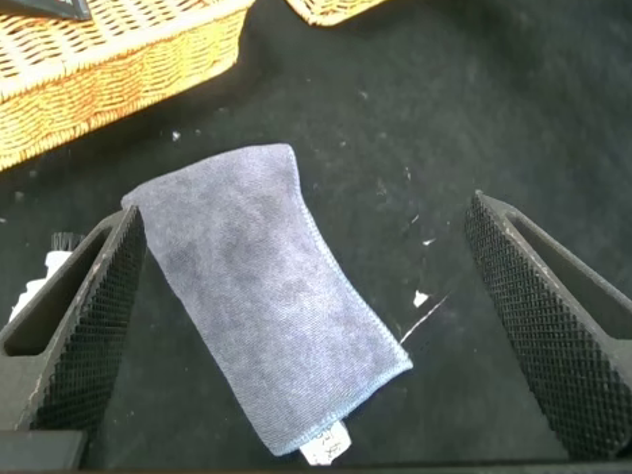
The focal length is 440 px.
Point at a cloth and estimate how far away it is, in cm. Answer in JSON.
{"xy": [307, 351], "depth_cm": 24.5}
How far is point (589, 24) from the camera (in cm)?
47.8
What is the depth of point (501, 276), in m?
0.106
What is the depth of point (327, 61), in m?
0.360
